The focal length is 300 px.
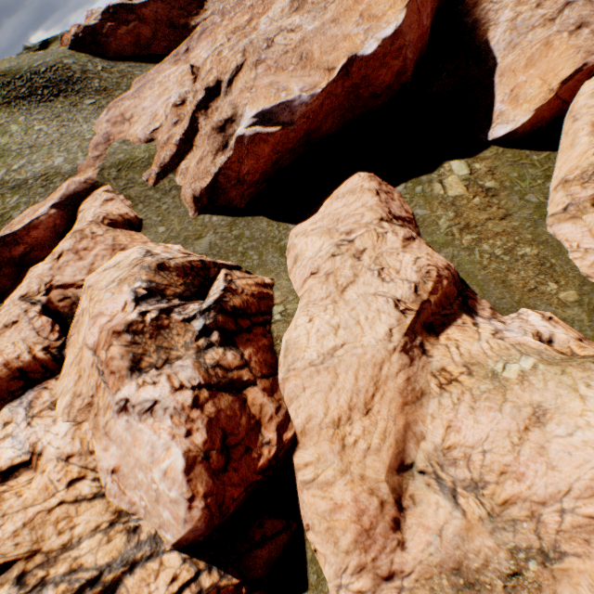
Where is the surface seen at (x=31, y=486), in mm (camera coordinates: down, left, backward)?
(8582, 12024, -13430)

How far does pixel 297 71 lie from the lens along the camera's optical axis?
2767 centimetres

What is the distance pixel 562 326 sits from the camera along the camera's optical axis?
52.9 ft

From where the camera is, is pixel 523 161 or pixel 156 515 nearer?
pixel 156 515

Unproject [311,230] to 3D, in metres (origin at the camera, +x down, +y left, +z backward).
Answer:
(-4.85, -1.05, -21.72)

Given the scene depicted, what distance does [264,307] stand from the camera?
18672mm

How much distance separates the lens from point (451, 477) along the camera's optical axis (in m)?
12.3

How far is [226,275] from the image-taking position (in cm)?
1875

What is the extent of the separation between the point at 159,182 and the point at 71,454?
24346mm

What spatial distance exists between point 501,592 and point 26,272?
35016 millimetres

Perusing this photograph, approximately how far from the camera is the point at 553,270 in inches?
737

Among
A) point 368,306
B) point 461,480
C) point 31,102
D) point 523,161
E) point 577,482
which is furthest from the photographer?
point 31,102

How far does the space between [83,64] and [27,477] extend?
5825cm

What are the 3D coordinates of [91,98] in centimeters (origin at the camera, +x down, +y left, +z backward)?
(-2836, 2942, -4250)

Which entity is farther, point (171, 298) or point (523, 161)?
point (523, 161)

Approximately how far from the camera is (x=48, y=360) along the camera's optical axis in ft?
59.7

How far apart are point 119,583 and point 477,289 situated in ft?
73.5

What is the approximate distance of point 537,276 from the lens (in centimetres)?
1862

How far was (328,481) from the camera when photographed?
42.9 ft

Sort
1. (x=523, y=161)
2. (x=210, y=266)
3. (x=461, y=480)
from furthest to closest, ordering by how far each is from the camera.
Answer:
1. (x=523, y=161)
2. (x=210, y=266)
3. (x=461, y=480)

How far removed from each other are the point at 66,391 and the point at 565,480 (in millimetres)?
23350

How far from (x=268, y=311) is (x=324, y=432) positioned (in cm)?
793

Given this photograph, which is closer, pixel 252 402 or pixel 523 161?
pixel 252 402
